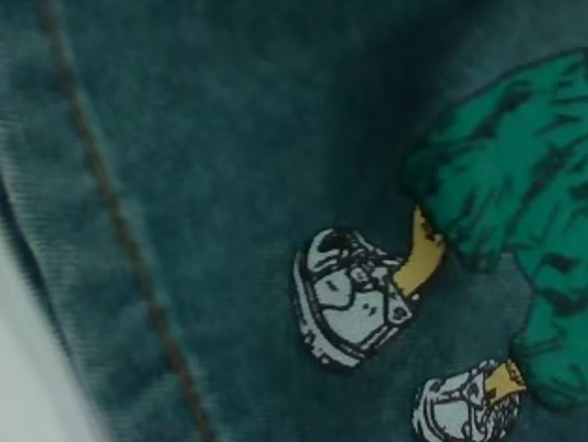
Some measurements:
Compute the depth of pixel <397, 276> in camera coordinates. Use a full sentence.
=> Relative to the camera, pixel <397, 276> sits at a depth of 0.205 meters.
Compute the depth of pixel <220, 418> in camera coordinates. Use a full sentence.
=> Relative to the camera, pixel <220, 418> sits at a depth of 0.187 meters.
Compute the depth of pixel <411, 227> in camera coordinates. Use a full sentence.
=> Relative to the camera, pixel <411, 227> sits at a depth of 0.208 meters.
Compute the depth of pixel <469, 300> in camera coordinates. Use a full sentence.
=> Relative to the camera, pixel <469, 300> sits at a depth of 0.208 meters.
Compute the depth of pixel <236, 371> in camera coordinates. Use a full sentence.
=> Relative to the camera, pixel <236, 371> sits at a depth of 0.189 meters.
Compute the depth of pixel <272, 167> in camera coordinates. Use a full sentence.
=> Relative to the camera, pixel <272, 167> sits at a depth of 0.201 meters.
